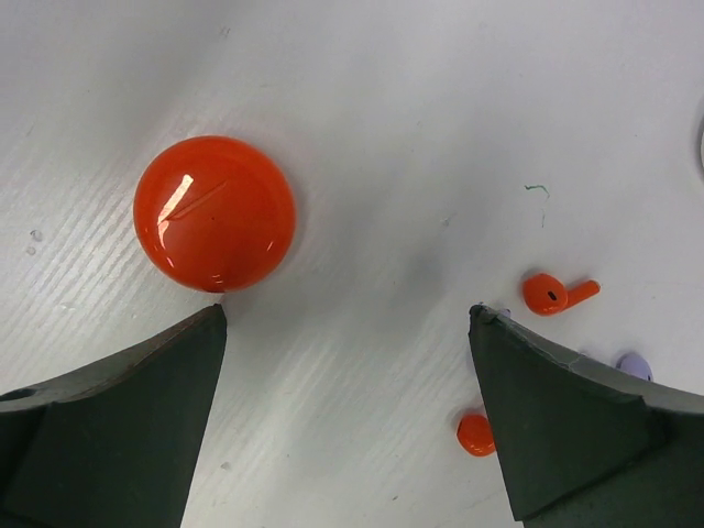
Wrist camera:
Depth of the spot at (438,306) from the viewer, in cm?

approx. 16.4 centimeters

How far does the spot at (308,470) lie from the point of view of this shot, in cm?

approx. 16.7 centimeters

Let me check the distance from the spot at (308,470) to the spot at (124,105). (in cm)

approx. 14.6 centimeters

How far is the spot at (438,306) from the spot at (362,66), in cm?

approx. 9.0 centimeters

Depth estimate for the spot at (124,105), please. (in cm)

approx. 13.6 centimeters

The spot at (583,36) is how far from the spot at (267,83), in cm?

approx. 11.6 centimeters

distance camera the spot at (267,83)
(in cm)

approx. 14.2 centimeters

